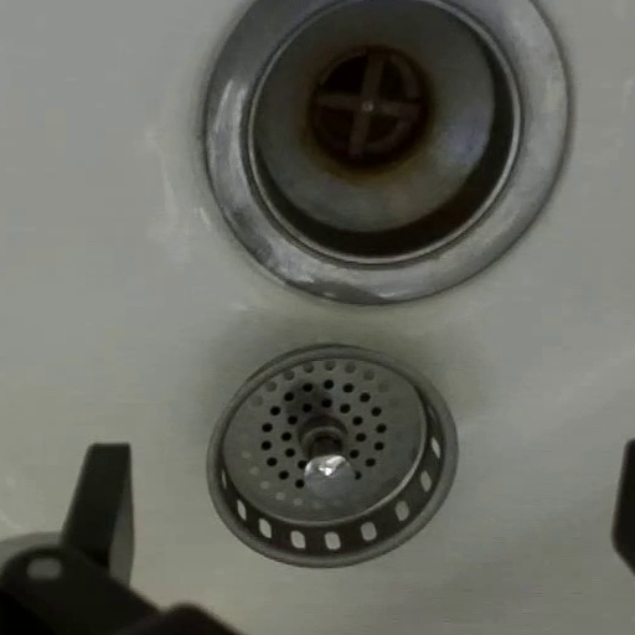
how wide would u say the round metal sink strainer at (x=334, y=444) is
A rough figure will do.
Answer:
The estimated width of the round metal sink strainer at (x=334, y=444) is 80 mm.
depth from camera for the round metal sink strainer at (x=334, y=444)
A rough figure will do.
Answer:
Looking through the camera, the round metal sink strainer at (x=334, y=444) is about 316 mm away.
